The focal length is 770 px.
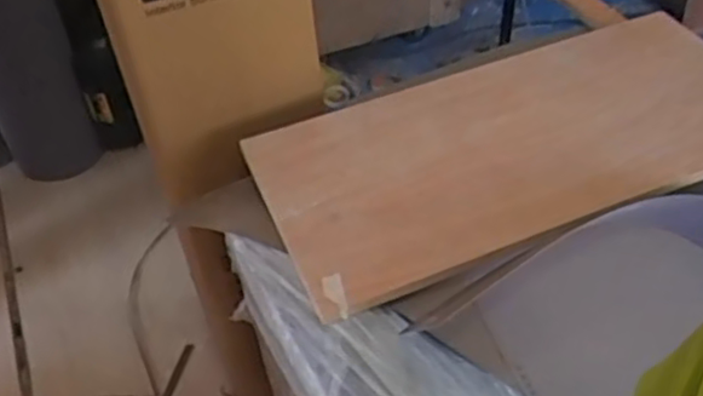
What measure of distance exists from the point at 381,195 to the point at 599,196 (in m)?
0.28

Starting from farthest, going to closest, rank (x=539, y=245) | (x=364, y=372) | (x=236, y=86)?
(x=236, y=86), (x=539, y=245), (x=364, y=372)

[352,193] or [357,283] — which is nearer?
[357,283]

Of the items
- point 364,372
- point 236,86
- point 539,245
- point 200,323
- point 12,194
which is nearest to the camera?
point 364,372

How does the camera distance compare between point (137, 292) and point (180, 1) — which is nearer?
point (180, 1)

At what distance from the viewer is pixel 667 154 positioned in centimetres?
103.3

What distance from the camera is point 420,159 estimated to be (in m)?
1.04

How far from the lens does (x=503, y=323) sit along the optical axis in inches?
37.71

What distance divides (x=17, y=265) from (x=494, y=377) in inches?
55.87

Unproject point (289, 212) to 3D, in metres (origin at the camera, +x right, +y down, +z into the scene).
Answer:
(-0.077, 0.018, 0.980)

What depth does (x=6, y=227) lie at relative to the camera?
202.6cm

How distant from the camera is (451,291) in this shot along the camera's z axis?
926mm

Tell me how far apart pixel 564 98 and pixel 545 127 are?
7.4 cm

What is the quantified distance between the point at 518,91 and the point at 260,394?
83.1cm

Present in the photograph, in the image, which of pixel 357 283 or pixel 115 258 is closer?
pixel 357 283

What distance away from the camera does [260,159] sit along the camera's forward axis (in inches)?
41.51

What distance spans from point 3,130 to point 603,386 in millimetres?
1768

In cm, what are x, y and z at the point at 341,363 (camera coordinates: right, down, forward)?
(-1.0, 18.1, 84.2)

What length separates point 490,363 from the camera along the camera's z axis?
3.084 ft

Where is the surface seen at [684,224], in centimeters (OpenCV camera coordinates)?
(45.8, 3.6, 103.0)

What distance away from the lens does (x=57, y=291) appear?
185.4 cm

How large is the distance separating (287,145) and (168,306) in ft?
2.89

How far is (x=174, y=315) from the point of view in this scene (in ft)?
5.91
